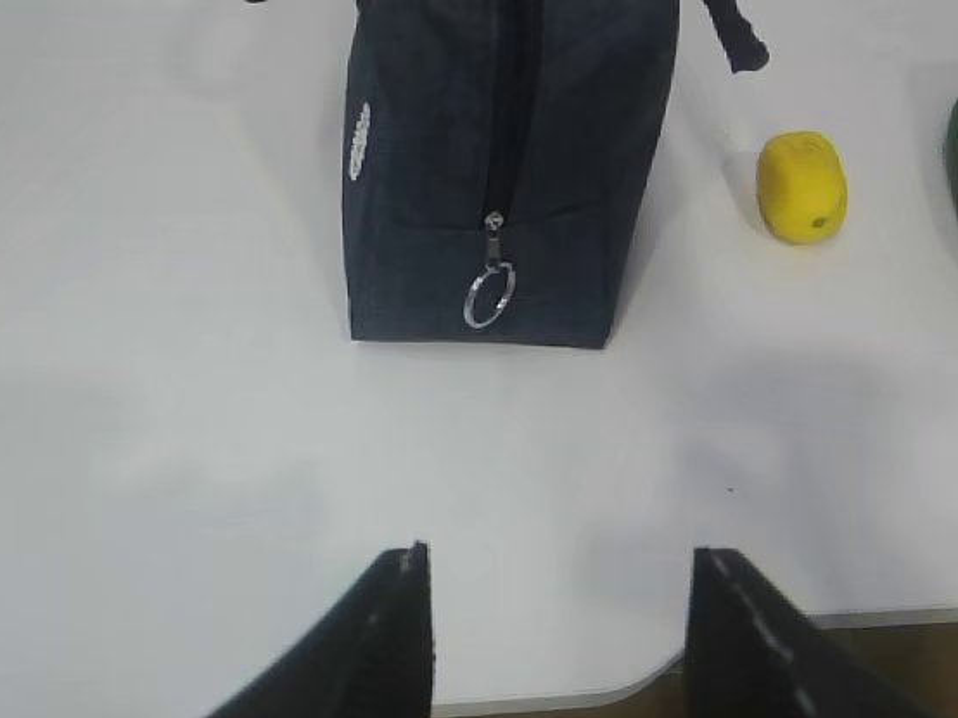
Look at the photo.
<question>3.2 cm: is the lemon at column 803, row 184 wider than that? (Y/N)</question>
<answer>Y.</answer>
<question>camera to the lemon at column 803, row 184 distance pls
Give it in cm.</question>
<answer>46.9 cm.</answer>
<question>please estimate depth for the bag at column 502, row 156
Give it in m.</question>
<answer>0.320 m.</answer>
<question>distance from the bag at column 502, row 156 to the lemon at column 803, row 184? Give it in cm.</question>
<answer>21.8 cm.</answer>
